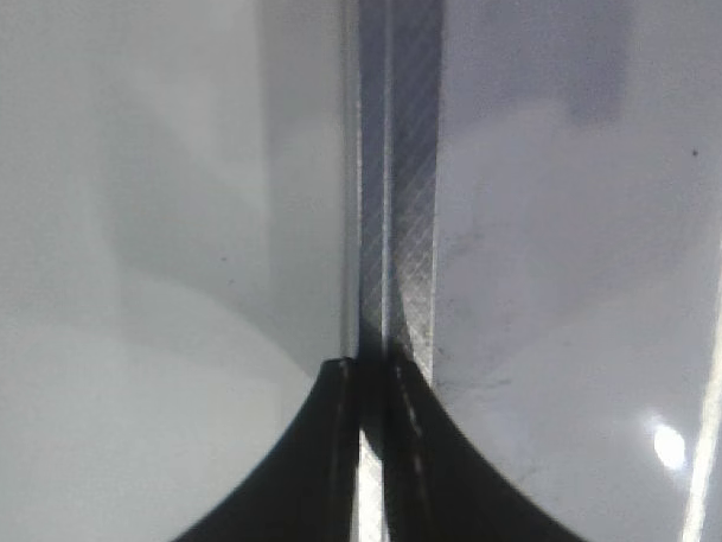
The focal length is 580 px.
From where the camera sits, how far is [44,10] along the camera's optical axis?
10.9 centimetres

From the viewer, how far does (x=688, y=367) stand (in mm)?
135

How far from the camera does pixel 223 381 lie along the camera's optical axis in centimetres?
13.9

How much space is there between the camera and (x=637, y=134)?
119 millimetres

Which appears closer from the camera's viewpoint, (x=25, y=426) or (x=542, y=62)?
(x=542, y=62)

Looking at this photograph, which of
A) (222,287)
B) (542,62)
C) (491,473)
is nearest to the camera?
(491,473)

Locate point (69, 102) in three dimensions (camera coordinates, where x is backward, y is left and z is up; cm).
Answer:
(-11.5, 5.7, 3.3)

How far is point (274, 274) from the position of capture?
0.427ft

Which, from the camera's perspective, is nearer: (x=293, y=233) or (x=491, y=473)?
(x=491, y=473)

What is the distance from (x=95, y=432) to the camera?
0.138 metres

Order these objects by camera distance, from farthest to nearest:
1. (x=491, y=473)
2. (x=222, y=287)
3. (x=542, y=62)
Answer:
1. (x=222, y=287)
2. (x=542, y=62)
3. (x=491, y=473)

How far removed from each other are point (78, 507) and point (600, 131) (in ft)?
0.480

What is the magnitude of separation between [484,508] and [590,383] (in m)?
0.070

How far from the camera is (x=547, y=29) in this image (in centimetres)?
10.7

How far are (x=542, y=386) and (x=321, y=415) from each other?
5.8 centimetres

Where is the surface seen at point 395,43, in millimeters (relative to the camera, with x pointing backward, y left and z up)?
(-105, -6, 42)

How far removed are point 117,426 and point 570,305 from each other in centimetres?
10.6

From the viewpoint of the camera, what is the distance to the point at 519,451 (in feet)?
0.445

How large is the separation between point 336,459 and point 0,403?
92mm

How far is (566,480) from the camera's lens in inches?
5.45

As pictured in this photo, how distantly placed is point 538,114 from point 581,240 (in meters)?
0.028

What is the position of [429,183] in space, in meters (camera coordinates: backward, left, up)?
(-0.112, -0.013, 0.017)

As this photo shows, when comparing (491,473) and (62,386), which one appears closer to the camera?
(491,473)
